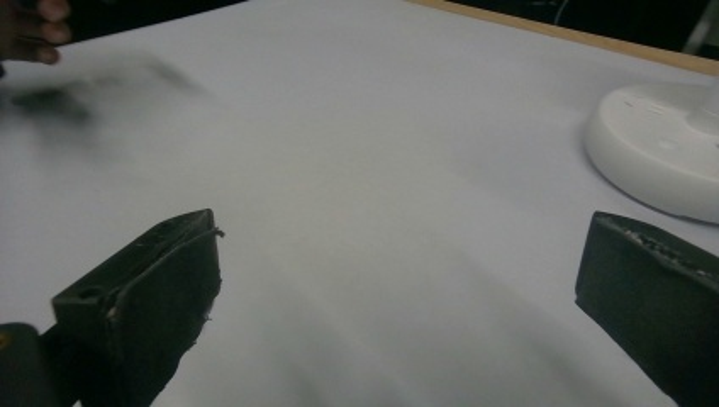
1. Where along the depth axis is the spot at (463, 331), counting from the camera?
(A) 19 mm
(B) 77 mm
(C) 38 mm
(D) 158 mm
(D)
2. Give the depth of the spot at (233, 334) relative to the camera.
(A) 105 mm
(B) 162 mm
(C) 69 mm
(B)
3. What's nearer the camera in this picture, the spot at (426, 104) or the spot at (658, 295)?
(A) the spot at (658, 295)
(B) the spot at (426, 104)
(A)
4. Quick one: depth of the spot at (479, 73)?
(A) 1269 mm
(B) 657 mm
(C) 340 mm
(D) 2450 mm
(C)
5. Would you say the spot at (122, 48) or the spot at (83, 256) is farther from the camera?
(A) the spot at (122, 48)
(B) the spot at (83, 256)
(A)
